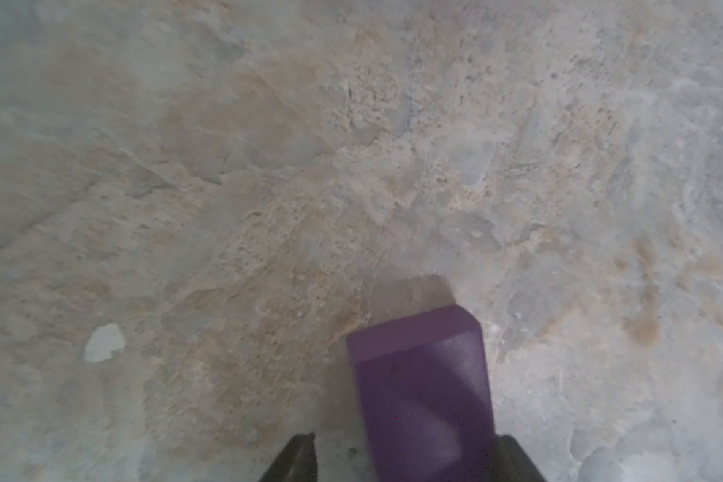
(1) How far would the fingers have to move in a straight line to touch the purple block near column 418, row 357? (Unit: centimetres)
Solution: 2.5
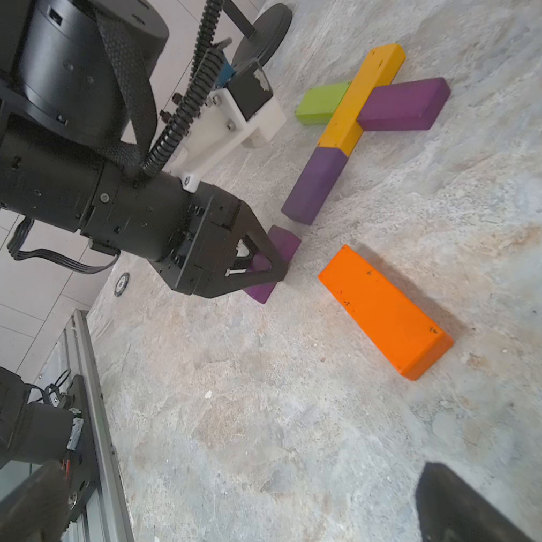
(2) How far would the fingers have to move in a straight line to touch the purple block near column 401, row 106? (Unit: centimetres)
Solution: 25.7
